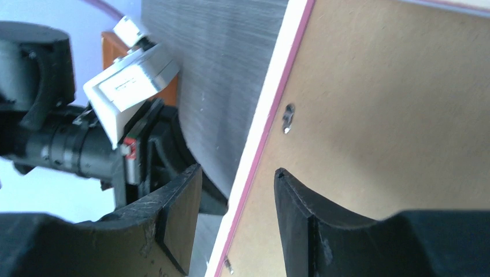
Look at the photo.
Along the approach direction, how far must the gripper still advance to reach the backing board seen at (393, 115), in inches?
0.9 inches.

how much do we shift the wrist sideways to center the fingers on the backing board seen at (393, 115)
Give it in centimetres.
Right: 9.1 centimetres.

